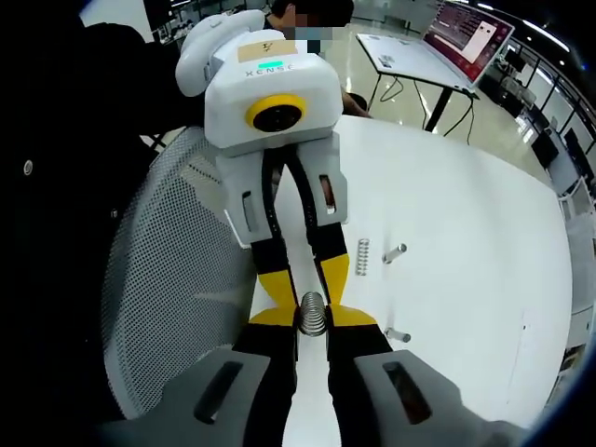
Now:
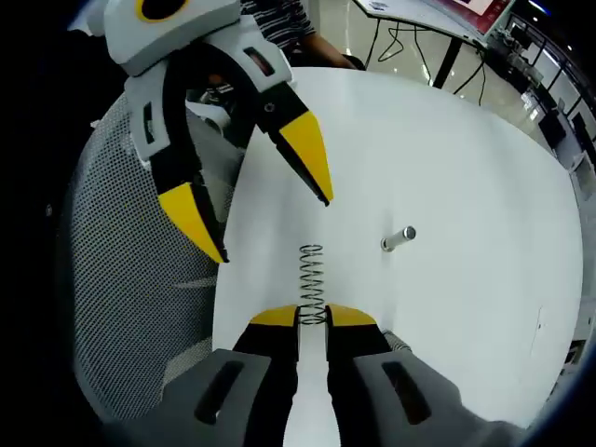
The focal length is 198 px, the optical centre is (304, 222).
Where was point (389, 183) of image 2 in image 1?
[388, 215]
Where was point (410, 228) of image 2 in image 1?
[403, 245]
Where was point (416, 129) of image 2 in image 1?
[411, 171]
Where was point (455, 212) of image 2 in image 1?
[439, 236]
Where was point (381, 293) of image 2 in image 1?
[382, 295]
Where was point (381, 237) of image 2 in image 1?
[382, 253]
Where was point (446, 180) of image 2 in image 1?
[432, 211]
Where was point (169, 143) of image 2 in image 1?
moved
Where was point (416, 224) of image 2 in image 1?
[409, 241]
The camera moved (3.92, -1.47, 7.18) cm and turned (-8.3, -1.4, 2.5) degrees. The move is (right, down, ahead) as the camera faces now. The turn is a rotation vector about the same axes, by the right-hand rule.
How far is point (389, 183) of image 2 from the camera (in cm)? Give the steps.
Match in image 1: (388, 215)
Lens distortion: too large to triangulate
Depth by eye ≈ 22.2 cm
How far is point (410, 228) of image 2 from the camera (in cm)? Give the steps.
Match in image 1: (403, 245)
Lens distortion: too large to triangulate
Depth by eye ≈ 14.7 cm
